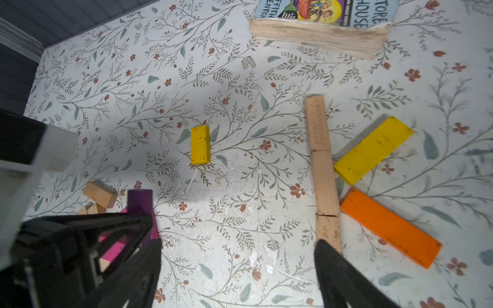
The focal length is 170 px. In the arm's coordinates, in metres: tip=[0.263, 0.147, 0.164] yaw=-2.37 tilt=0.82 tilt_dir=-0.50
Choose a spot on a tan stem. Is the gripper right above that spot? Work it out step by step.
Tan stem: at (321, 171)
Going straight down, the gripper lands at: (273, 226)
Gap right in the picture ≈ 0.067 m
Gap up in the picture ≈ 0.065 m
Picture right, in the arm's axes = (cos(yaw), sin(yaw)) = (cos(-2.37), sin(-2.37)) = (-0.717, -0.697)
Picture up, in the arm's axes = (-sin(yaw), cos(yaw)) = (0.697, -0.717)
Move = gap right · picture right + gap up · picture up = 0.067 · (-0.717, -0.697) + 0.065 · (0.697, -0.717) = (-0.003, -0.093) m
Goal = tip + move = (0.263, 0.147) + (-0.003, -0.093) = (0.260, 0.054) m
Distance to move = √((-0.003)² + (-0.093)²) = 0.093 m
Lined up (within 0.02 m)? 0.093 ≥ 0.02, so no
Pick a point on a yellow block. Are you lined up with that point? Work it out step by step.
Yellow block: at (374, 149)
Going straight down, the gripper lands at: (273, 226)
Gap right in the picture ≈ 0.128 m
Gap up in the picture ≈ 0.086 m
Picture right, in the arm's axes = (cos(yaw), sin(yaw)) = (cos(-2.37), sin(-2.37)) = (-0.717, -0.697)
Picture up, in the arm's axes = (-sin(yaw), cos(yaw)) = (0.697, -0.717)
Move = gap right · picture right + gap up · picture up = 0.128 · (-0.717, -0.697) + 0.086 · (0.697, -0.717) = (-0.032, -0.151) m
Goal = tip + move = (0.263, 0.147) + (-0.032, -0.151) = (0.231, -0.004) m
Distance to move = √((-0.032)² + (-0.151)²) = 0.154 m
Lined up (within 0.02 m)? 0.154 ≥ 0.02, so no
